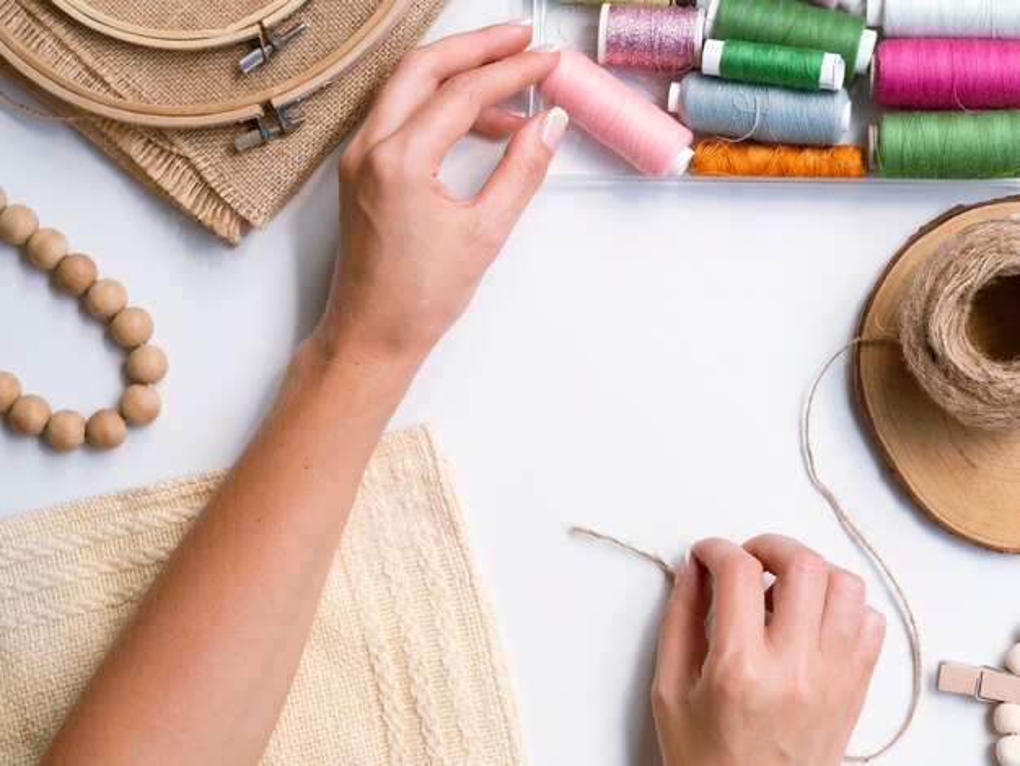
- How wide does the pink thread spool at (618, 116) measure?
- 2.5 centimetres
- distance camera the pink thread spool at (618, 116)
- 72.6 centimetres
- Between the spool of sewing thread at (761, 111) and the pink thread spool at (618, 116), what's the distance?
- 5.9 centimetres
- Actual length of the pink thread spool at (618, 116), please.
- 6.8 centimetres
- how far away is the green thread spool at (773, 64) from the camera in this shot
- 72.1 centimetres
